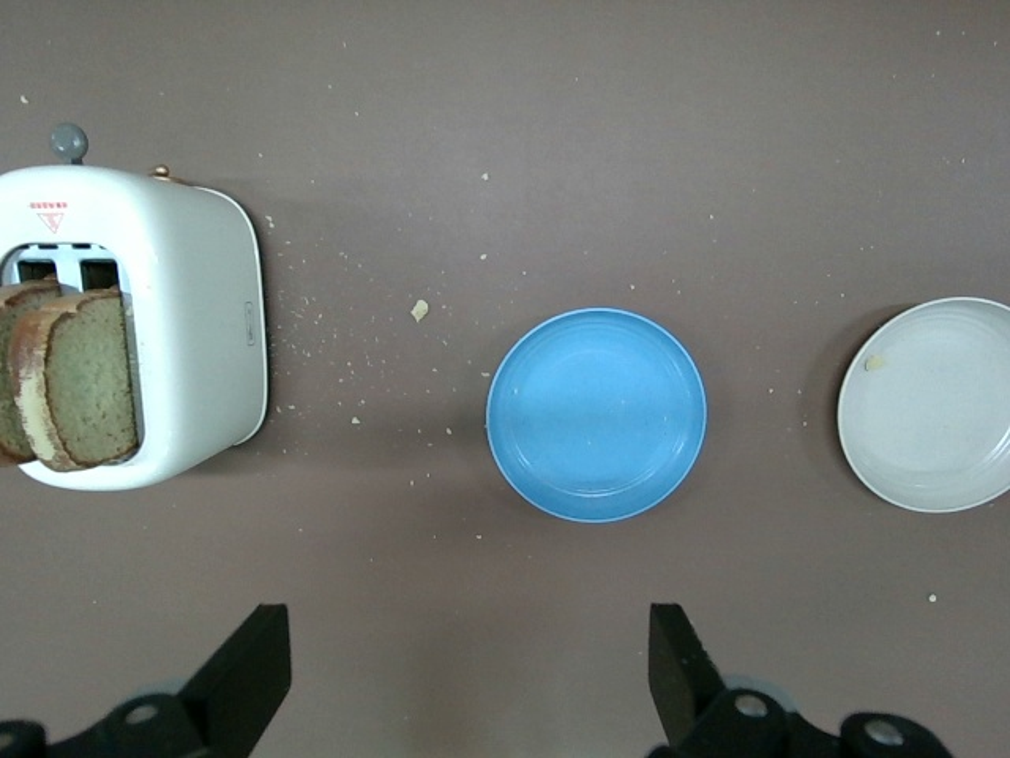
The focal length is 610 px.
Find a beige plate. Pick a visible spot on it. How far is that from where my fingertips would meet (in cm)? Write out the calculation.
Where the fingertips would meet: pixel (471, 617), depth: about 16.4 cm
Beige plate: pixel (933, 405), depth: about 55.5 cm
Forward = object depth - fingertip depth = 55.5 - 16.4 = 39.1 cm
Right of the fingertips: about 39.8 cm
Down from the fingertips: about -4.5 cm
Straight-line distance = sqrt(forward^2 + right^2 + down^2) = sqrt(39.1^2 + 39.8^2 + (-4.5)^2) = 56.0 cm
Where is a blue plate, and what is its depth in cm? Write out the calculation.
Pixel: (597, 412)
Opposite edges: (486, 415), (706, 415)
Size in the image = 706 - 486 = 220 px
Actual size: about 20.0 cm
Depth = focal length * actual size / size in the image = 610 * 20.0 / 220 = 55.5 cm
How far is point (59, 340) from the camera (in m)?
0.349
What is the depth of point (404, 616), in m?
0.615
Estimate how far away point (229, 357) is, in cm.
48.5
